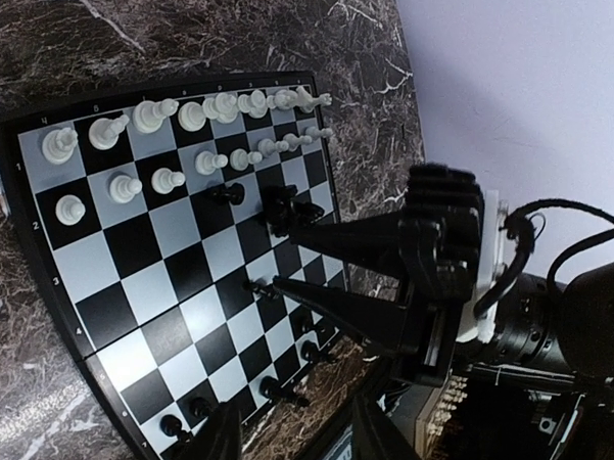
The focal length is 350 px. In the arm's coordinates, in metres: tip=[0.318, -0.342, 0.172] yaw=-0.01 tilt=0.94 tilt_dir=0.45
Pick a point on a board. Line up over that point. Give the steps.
Board: at (159, 324)
Spot straight below the gripper: (108, 319)
Gap right in the image ≈ 0.035 m
Gap up in the image ≈ -0.010 m
Image right, in the arm's axes = (cos(yaw), sin(yaw)) = (cos(-0.01), sin(-0.01)) = (1.000, -0.010)
Image up, in the arm's axes = (-sin(yaw), cos(yaw)) = (0.010, 1.000)
Move = gap right × image right + gap up × image up = 0.035 × (1.000, -0.010) + (-0.010) × (0.010, 1.000) = (0.035, -0.010) m
Goal = tip + move = (0.318, -0.342) + (0.035, -0.010) = (0.353, -0.352) m
Distance to move = √(0.035² + (-0.010)²) = 0.036 m
Lined up to begin with (within 0.02 m)? 0.036 ≥ 0.02, so no
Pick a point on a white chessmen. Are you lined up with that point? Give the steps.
White chessmen: at (59, 141)
Spot straight below the gripper: (108, 319)
Gap right in the image ≈ -0.029 m
Gap up in the image ≈ 0.098 m
Image right, in the arm's axes = (cos(yaw), sin(yaw)) = (cos(-0.01), sin(-0.01)) = (1.000, -0.010)
Image up, in the arm's axes = (-sin(yaw), cos(yaw)) = (0.010, 1.000)
Move = gap right × image right + gap up × image up = -0.029 × (1.000, -0.010) + 0.098 × (0.010, 1.000) = (-0.028, 0.098) m
Goal = tip + move = (0.318, -0.342) + (-0.028, 0.098) = (0.290, -0.244) m
Distance to move = √((-0.028)² + 0.098²) = 0.102 m
Lined up (within 0.02 m)? 0.102 ≥ 0.02, so no
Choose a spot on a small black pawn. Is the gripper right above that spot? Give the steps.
Small black pawn: at (232, 194)
Spot straight below the gripper: (108, 319)
Gap right in the image ≈ 0.089 m
Gap up in the image ≈ 0.072 m
Image right, in the arm's axes = (cos(yaw), sin(yaw)) = (cos(-0.01), sin(-0.01)) = (1.000, -0.010)
Image up, in the arm's axes = (-sin(yaw), cos(yaw)) = (0.010, 1.000)
Move = gap right × image right + gap up × image up = 0.089 × (1.000, -0.010) + 0.072 × (0.010, 1.000) = (0.090, 0.071) m
Goal = tip + move = (0.318, -0.342) + (0.090, 0.071) = (0.408, -0.271) m
Distance to move = √(0.090² + 0.071²) = 0.115 m
Lined up (within 0.02 m)? 0.115 ≥ 0.02, so no
